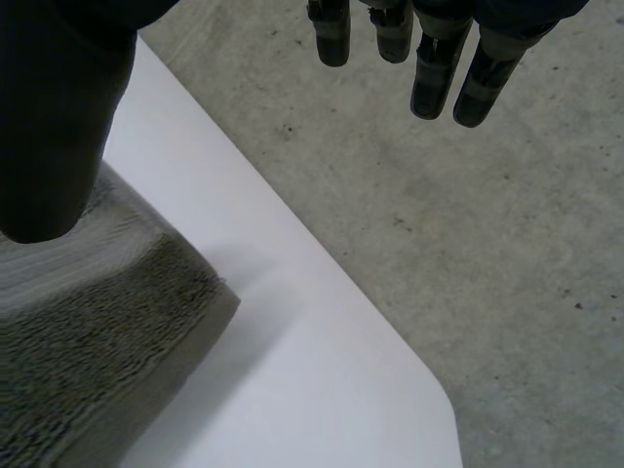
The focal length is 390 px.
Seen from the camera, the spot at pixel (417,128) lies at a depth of 50.7 cm.
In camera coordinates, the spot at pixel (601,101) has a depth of 44.9 cm.
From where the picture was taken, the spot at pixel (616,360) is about 49.0 cm away.
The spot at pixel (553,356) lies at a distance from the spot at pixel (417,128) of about 35.5 cm.
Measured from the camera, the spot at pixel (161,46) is 58.3 cm away.
